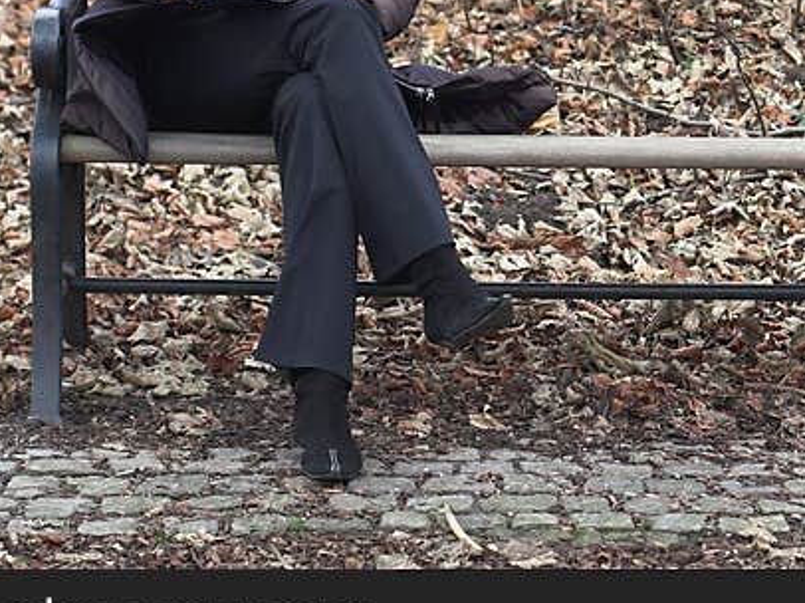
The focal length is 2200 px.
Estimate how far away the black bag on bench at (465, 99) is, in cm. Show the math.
Endpoints: (403, 99), (558, 100)
True size ≈ 34.5 cm
Size in pixels = √((558 − 403)² + (100 − 99)²) = 155 px
Distance from the camera = focal length × true size ÷ size in pixels = 2200 × 34.5 ÷ 155 = 489.7 cm
